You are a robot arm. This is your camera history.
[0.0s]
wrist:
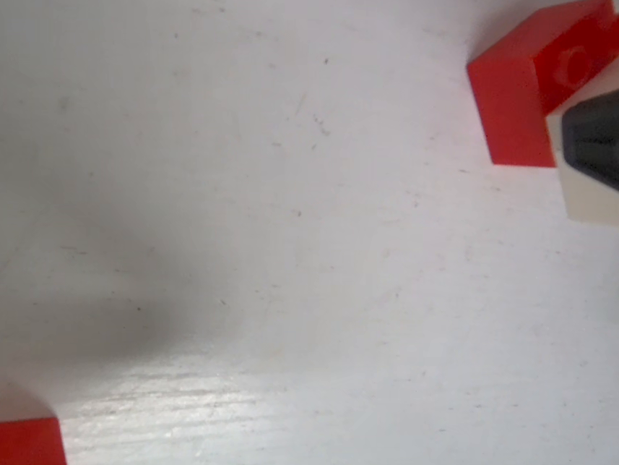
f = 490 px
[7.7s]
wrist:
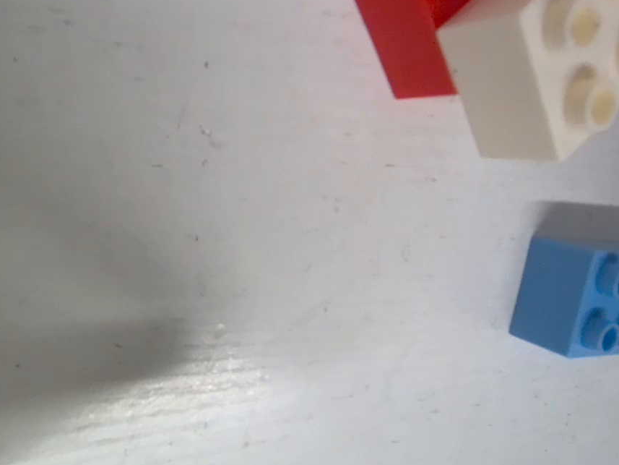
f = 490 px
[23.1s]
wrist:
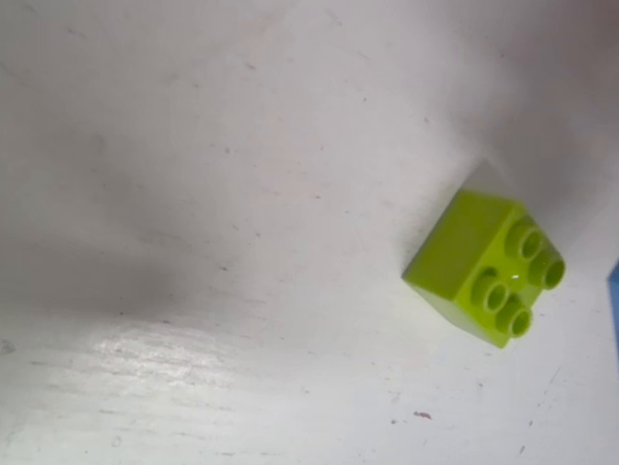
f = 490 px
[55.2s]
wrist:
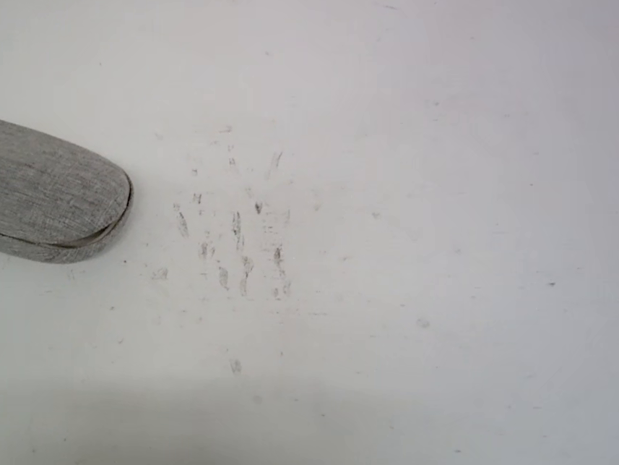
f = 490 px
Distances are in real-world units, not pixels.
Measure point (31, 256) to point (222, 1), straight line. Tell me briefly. Point (31, 256) and point (222, 1) are 9.7 inches apart.
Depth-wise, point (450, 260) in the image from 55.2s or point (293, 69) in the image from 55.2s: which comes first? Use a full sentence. Measured from the camera, the closer of point (450, 260) in the image from 55.2s and point (293, 69) in the image from 55.2s is point (450, 260) in the image from 55.2s.
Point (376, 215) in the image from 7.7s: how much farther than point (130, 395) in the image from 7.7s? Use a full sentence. The extra depth of point (376, 215) in the image from 7.7s over point (130, 395) in the image from 7.7s is 1.2 inches.
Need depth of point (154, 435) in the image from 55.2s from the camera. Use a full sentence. The range from the camera to point (154, 435) in the image from 55.2s is 6.4 inches.
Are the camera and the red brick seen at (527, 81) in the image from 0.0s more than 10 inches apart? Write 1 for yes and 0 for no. 0
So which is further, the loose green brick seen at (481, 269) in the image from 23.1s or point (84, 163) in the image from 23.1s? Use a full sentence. Between point (84, 163) in the image from 23.1s and the loose green brick seen at (481, 269) in the image from 23.1s, the one that lies farther from the camera is the loose green brick seen at (481, 269) in the image from 23.1s.
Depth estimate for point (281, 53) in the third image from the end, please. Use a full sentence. Point (281, 53) in the third image from the end appears at a camera distance of 4.6 inches.
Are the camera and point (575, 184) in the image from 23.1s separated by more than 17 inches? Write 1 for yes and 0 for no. 0
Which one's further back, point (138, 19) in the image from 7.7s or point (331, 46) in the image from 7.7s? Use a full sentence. Depth comparison of point (138, 19) in the image from 7.7s and point (331, 46) in the image from 7.7s: the farther is point (331, 46) in the image from 7.7s.
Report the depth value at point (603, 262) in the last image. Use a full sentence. The estimated depth of point (603, 262) in the last image from the camera is 9.4 inches.
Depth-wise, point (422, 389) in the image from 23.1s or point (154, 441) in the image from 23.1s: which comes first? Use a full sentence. Between point (422, 389) in the image from 23.1s and point (154, 441) in the image from 23.1s, the one that comes first in depth is point (154, 441) in the image from 23.1s.
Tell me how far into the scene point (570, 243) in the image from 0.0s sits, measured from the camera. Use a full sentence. In camera coordinates, point (570, 243) in the image from 0.0s has a depth of 7.8 inches.
